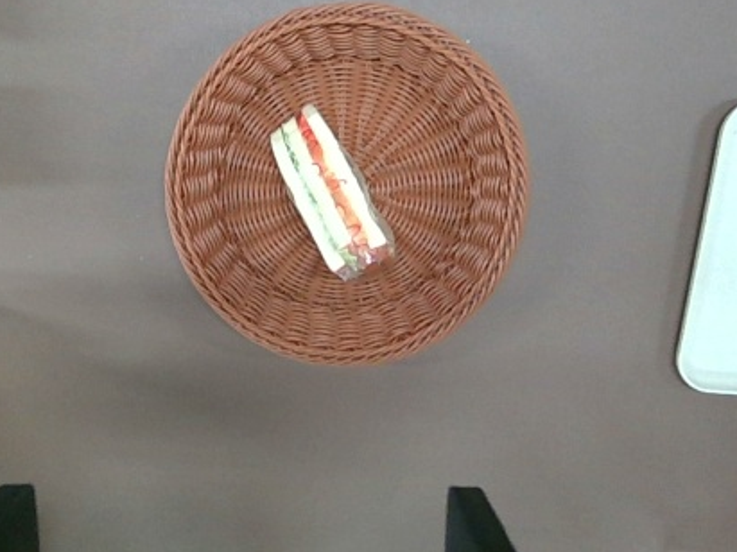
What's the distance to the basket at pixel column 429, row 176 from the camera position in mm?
606 millimeters
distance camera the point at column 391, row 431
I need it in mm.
672 millimeters
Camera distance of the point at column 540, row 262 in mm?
644 millimeters
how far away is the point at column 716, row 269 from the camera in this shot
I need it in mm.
651 millimeters
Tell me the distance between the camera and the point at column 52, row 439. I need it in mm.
656 millimeters
